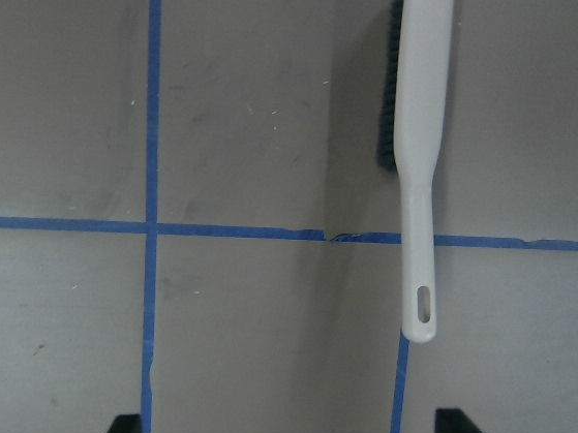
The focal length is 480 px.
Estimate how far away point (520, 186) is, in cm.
44.1
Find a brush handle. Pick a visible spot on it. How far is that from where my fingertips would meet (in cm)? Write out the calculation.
Where the fingertips would meet: at (285, 422), depth ≈ 16.0 cm
Brush handle: at (418, 274), depth ≈ 36.0 cm
Ahead = object depth - fingertip depth = 36.0 - 16.0 = 20.0 cm
Right of the fingertips ≈ 11.5 cm
Down from the fingertips ≈ -3.9 cm
Straight-line distance = √(ahead² + right² + down²) = √(20.0² + 11.5² + (-3.9)²) = 23.4 cm
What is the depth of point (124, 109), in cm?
40.0
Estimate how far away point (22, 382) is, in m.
0.426
